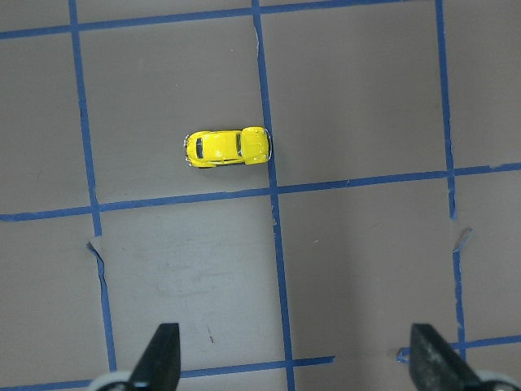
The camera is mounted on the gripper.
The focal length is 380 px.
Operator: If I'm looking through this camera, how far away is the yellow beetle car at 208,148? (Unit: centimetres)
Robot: 46.2 centimetres.
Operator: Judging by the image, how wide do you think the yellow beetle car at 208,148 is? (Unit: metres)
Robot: 0.042 metres.
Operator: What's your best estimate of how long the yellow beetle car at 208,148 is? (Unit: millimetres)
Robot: 108 millimetres.
